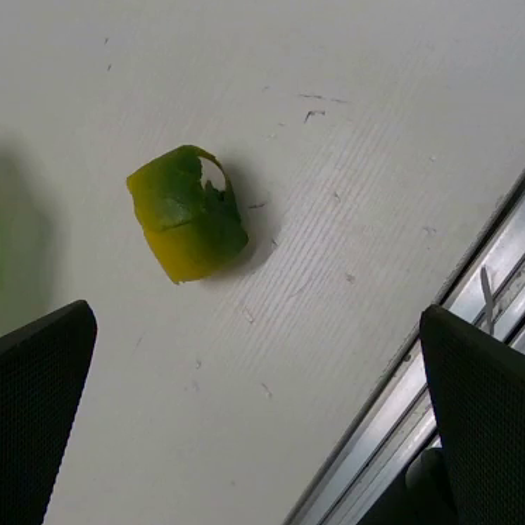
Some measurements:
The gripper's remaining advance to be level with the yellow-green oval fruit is 0.133 m.
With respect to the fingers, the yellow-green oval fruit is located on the left.
